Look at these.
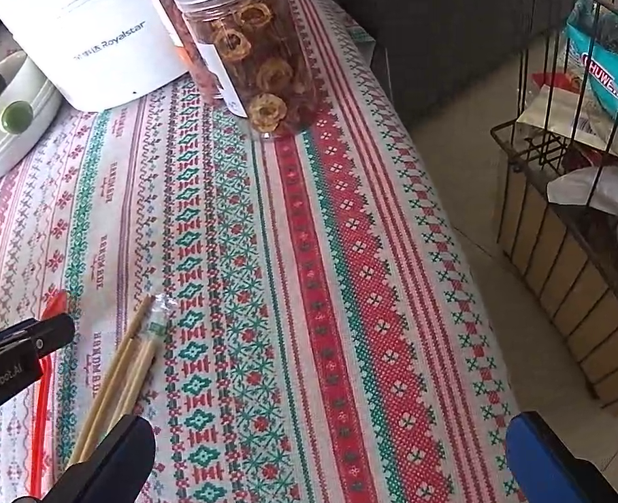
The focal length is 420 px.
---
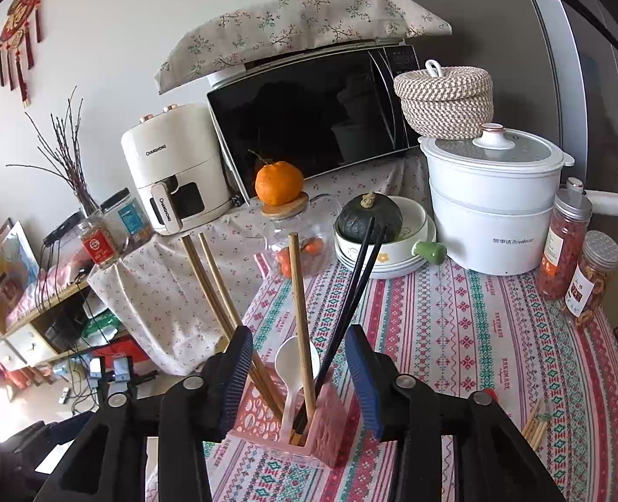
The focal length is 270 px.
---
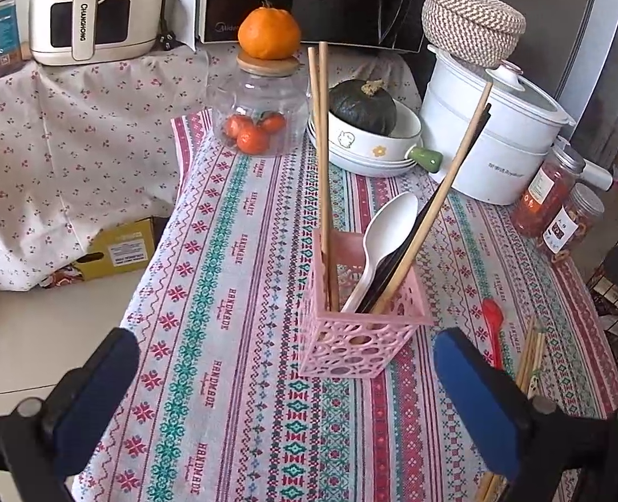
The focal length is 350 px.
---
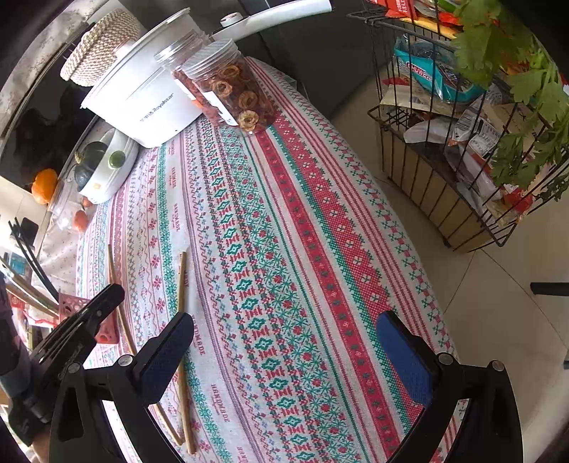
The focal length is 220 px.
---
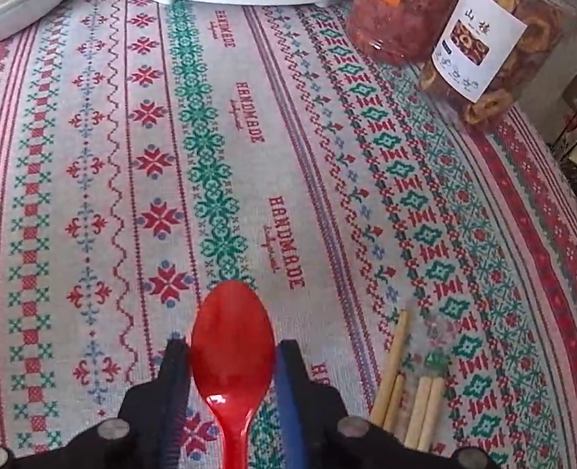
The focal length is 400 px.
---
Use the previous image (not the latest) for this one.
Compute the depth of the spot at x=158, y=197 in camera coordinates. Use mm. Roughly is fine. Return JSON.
{"answer_mm": 266}
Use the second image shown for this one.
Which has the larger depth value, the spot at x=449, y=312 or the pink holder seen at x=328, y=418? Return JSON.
{"answer": "spot at x=449, y=312"}
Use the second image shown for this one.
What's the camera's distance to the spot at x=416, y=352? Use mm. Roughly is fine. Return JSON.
{"answer_mm": 282}
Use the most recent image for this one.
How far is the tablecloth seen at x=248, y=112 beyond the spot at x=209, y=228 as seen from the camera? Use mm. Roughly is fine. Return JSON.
{"answer_mm": 33}
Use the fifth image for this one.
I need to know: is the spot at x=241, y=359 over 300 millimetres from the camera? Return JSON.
{"answer": false}
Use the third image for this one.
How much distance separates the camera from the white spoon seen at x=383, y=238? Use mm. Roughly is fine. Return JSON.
{"answer_mm": 243}
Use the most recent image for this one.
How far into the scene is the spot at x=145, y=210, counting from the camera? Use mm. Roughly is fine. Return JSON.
{"answer_mm": 156}
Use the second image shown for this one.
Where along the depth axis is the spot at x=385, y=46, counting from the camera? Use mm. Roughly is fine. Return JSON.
{"answer_mm": 408}
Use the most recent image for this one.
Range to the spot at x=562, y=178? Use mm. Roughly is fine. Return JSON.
{"answer_mm": 219}
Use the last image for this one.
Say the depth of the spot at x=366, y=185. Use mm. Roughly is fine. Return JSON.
{"answer_mm": 182}
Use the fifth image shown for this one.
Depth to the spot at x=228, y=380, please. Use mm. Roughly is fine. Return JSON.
{"answer_mm": 111}
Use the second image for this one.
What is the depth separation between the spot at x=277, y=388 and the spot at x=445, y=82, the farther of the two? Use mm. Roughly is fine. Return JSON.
{"answer_mm": 42}
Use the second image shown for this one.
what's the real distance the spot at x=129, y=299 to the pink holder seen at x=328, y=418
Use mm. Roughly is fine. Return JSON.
{"answer_mm": 637}
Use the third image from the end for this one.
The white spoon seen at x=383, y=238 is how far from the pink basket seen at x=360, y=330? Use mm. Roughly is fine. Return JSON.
{"answer_mm": 67}
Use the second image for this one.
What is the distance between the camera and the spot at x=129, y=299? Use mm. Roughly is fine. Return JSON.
{"answer_mm": 583}
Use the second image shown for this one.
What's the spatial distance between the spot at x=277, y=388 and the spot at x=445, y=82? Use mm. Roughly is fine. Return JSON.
{"answer_mm": 416}
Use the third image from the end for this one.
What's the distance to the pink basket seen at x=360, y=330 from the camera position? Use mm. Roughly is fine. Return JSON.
{"answer_mm": 219}
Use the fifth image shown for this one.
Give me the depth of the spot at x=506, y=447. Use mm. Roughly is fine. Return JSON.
{"answer_mm": 136}
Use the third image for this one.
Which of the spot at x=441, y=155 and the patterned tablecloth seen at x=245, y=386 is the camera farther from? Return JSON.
{"answer": "spot at x=441, y=155"}
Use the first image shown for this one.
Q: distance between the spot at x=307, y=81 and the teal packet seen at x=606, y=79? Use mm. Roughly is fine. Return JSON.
{"answer_mm": 183}
